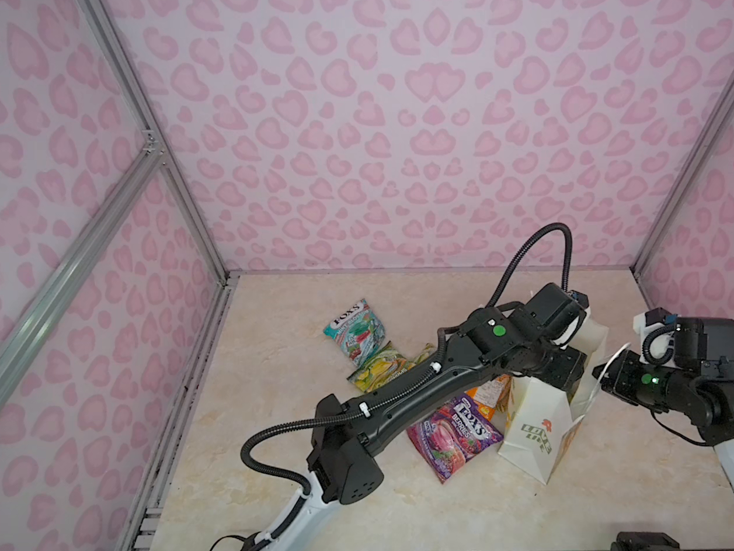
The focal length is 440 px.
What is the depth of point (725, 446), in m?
0.468
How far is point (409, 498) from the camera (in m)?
0.844
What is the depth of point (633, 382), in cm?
62.3
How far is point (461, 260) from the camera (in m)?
1.243
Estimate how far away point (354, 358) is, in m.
1.025
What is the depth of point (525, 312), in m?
0.590
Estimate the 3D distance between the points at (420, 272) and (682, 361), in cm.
76.0
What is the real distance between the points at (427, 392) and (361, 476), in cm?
12.6
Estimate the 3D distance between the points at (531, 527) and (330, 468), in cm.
47.3
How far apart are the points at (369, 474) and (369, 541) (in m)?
0.358
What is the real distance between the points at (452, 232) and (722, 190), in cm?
60.8
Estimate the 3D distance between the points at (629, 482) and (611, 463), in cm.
4.6
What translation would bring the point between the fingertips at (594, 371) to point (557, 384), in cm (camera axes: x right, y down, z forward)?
-8.5, 0.9, -7.0
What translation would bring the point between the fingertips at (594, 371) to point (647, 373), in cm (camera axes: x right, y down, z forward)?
2.2, -1.5, -12.1
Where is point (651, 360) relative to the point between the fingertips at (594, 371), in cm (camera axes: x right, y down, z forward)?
2.6, -3.2, -12.3
